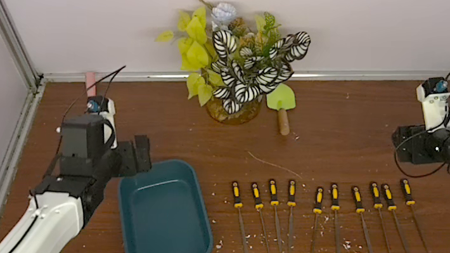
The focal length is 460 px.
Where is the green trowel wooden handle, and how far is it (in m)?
(283, 100), 1.193 m
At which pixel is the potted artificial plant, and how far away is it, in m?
(230, 63), 0.901 m
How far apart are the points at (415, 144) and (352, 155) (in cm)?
30.6
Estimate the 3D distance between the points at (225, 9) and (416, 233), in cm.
61.7
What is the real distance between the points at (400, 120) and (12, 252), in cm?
95.3
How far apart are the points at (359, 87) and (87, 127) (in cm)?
80.0
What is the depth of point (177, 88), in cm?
99.1
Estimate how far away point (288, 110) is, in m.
1.161
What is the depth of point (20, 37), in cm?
117.8
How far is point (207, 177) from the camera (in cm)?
104.6
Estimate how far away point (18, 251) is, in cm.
50.3
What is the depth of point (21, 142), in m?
1.147
